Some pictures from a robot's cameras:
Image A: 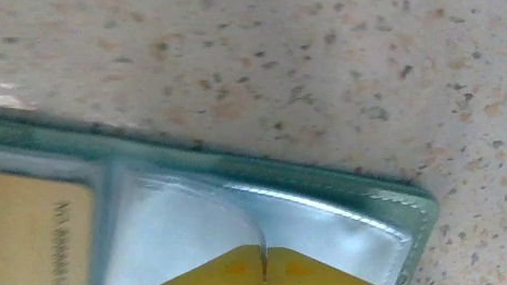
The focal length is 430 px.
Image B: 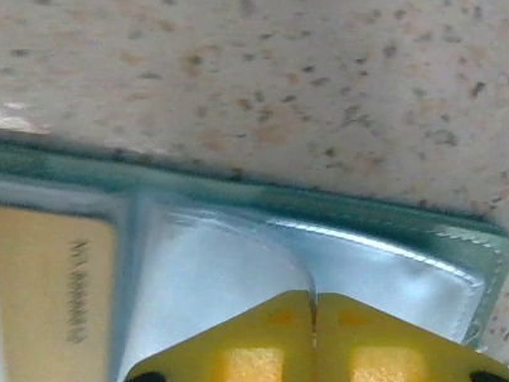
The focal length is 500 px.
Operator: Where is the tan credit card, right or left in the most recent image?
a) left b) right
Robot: a
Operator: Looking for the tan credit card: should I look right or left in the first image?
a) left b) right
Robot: a
